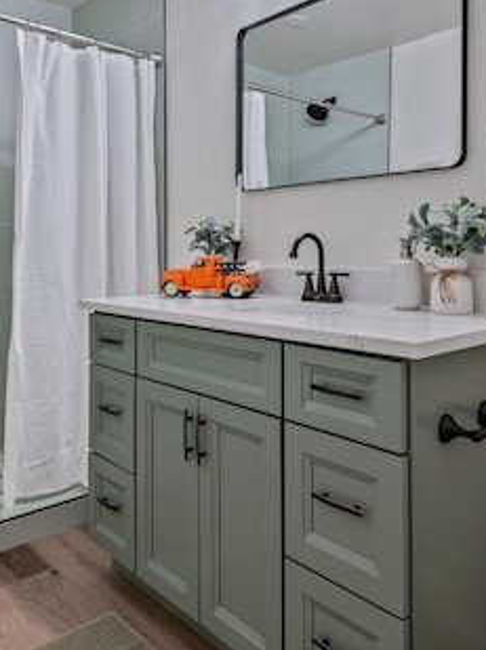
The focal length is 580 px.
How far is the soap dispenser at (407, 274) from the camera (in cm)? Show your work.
Edges: (406, 238), (408, 310)
True size ≈ 19.0 cm
Size in pixels = √((408 − 406)² + (310 − 238)²) = 72 px
Depth = focal length × true size / size in pixels = 580 × 19.0 / 72 = 153.1 cm
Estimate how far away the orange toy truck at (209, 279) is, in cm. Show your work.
Edges: (160, 276), (260, 279)
True size ≈ 34.4 cm
Size in pixels = √((260 − 160)² + (279 − 276)²) = 100 px
Depth = focal length × true size / size in pixels = 580 × 34.4 / 100 = 199.5 cm
